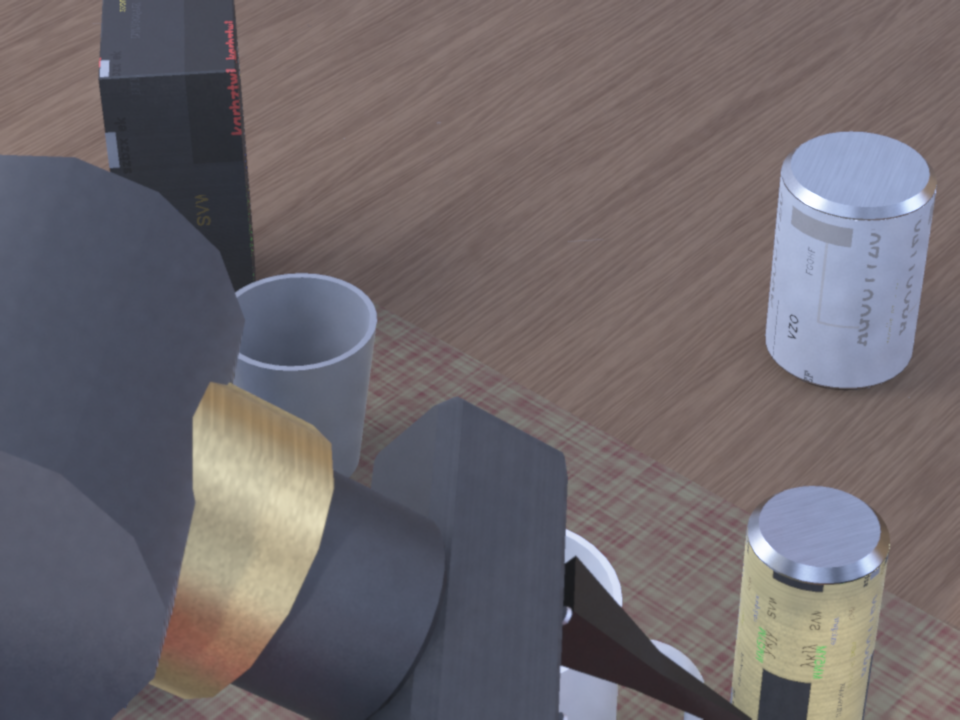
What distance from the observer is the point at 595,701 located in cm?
83.5

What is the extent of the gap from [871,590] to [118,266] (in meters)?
0.390

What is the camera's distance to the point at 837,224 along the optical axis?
1.045m

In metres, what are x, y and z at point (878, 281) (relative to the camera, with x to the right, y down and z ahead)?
(0.190, -0.038, 1.063)

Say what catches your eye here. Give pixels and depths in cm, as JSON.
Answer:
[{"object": "cup", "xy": [310, 336], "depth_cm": 105.7}]

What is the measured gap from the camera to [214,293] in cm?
55.4

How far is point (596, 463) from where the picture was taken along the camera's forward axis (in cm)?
106.2

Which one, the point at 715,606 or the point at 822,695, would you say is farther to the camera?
the point at 715,606

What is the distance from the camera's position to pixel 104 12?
107.1 centimetres

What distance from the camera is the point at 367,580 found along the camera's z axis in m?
0.548

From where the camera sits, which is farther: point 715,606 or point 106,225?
point 715,606

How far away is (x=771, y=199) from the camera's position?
4.075 feet

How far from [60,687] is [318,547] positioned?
0.227 feet

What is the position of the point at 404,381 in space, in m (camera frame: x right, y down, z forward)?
(-0.038, 0.011, 1.112)

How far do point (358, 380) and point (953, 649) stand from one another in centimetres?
28.9

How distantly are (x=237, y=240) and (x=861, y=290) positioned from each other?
0.303 metres

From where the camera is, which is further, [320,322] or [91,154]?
[91,154]

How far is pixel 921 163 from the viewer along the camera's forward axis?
1069mm
